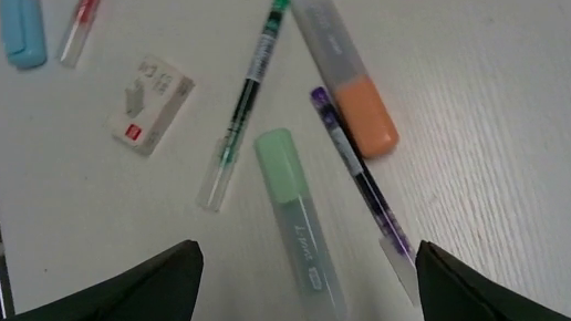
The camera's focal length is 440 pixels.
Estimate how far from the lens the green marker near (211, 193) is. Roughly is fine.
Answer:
The depth is 27 cm.
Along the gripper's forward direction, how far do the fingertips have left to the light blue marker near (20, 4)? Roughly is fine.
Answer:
20 cm or so.
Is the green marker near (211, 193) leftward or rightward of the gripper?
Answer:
Left!
